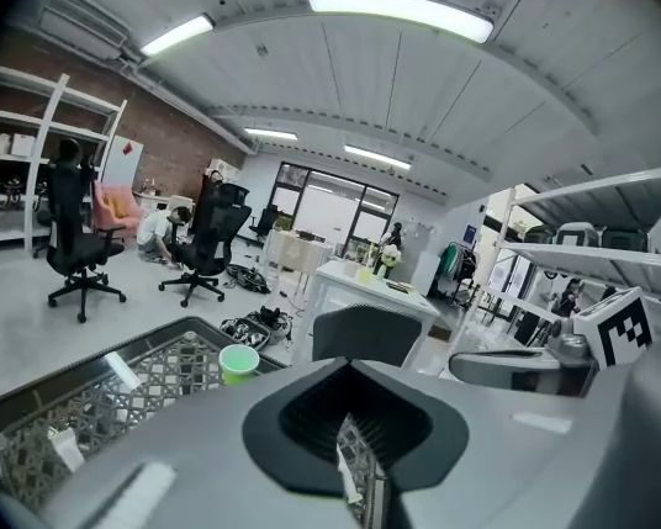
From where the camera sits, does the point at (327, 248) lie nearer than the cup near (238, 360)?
nope
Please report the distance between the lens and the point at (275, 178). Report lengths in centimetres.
roughly 484.7 cm
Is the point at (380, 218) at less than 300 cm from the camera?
nope
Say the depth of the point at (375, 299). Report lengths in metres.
roughly 1.118 m
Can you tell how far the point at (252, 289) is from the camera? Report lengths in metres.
roughly 2.317 m
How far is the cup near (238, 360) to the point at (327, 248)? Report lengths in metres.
roughly 2.220 m
